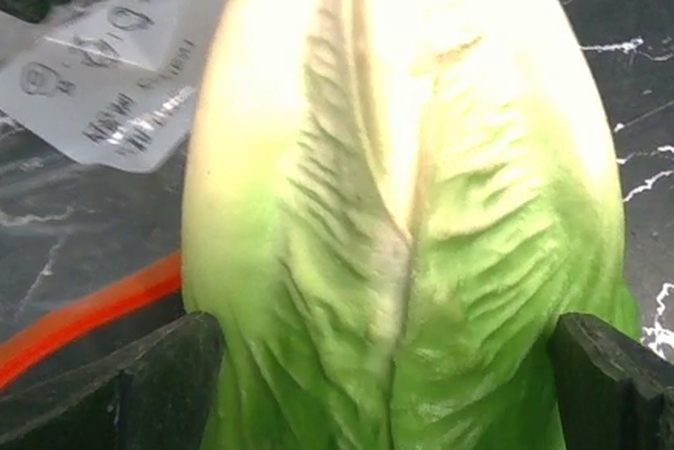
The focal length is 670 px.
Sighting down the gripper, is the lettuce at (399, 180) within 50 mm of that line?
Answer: Yes
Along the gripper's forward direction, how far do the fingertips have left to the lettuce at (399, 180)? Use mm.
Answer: About 10 mm
